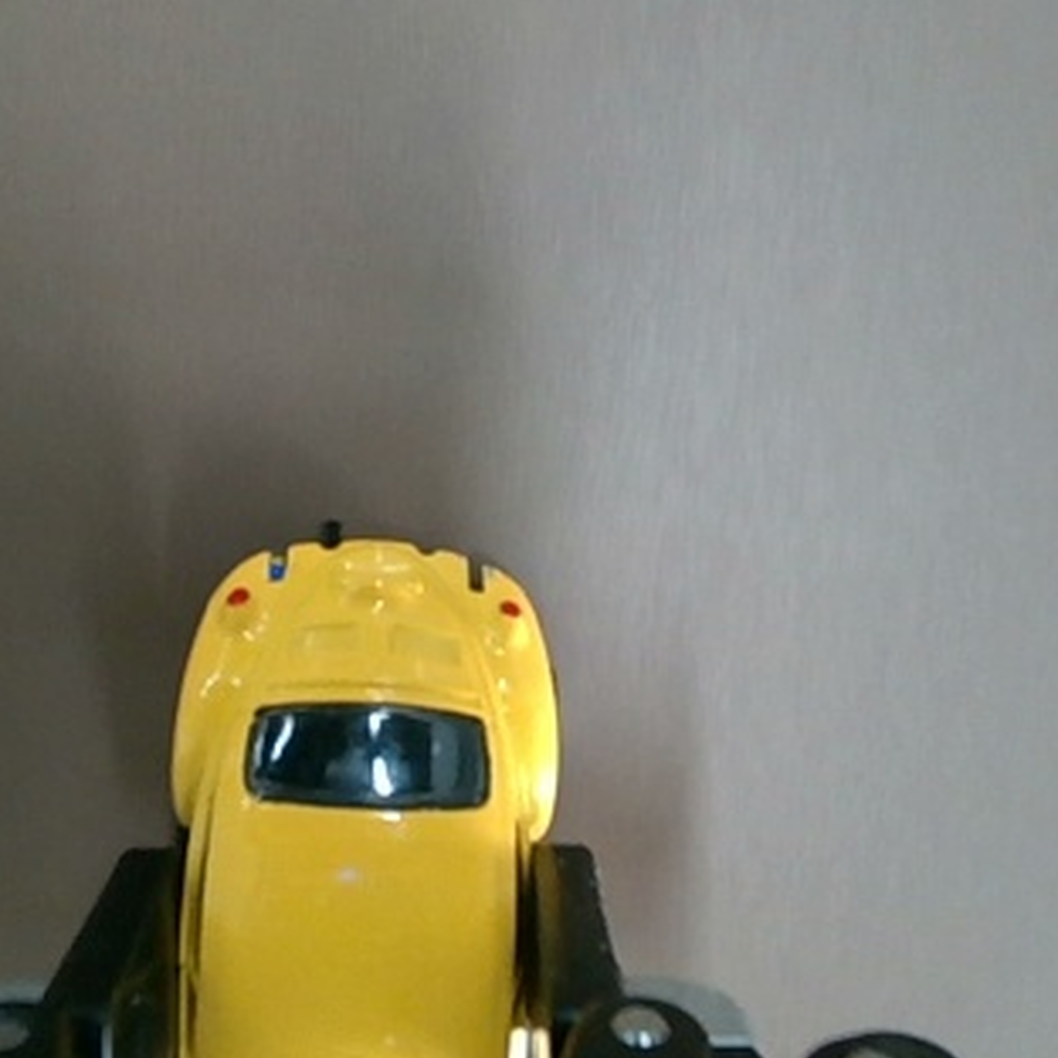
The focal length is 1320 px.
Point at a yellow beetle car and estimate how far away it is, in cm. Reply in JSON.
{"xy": [367, 720], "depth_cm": 13.1}
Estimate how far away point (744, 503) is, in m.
0.168
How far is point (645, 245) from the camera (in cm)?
16.8
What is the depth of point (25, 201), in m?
0.167
